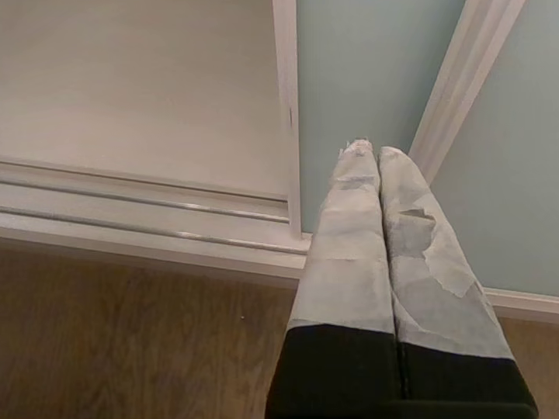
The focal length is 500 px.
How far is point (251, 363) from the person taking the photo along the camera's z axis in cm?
67.5

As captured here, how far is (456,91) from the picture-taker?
0.907 ft

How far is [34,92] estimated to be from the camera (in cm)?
76.2

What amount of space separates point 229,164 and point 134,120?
0.515 feet

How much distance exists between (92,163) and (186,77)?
7.27 inches

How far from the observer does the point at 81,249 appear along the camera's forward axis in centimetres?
73.5

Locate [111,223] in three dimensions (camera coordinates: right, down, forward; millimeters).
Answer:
(-222, 18, 693)

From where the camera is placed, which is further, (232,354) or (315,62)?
(232,354)

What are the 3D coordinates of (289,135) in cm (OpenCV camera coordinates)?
(1.0, -6.4, 42.6)

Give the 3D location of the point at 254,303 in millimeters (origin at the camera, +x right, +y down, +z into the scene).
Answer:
(-32, 129, 704)

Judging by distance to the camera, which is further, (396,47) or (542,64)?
(396,47)

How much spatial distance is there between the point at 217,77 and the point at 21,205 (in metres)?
0.322

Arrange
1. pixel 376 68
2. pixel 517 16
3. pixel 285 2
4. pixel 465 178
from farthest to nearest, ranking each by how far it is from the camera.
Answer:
pixel 465 178
pixel 376 68
pixel 285 2
pixel 517 16

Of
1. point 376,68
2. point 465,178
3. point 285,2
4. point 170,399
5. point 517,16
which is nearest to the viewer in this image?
point 517,16

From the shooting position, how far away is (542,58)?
10.03 inches

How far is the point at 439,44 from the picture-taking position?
0.929ft

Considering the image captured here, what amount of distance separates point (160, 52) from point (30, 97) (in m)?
0.198

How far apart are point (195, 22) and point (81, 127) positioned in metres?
0.241

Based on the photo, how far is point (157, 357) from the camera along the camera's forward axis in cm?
68.6

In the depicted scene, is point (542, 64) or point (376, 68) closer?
point (542, 64)

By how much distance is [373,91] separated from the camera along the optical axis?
34.3 centimetres

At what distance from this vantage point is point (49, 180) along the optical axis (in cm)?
71.8
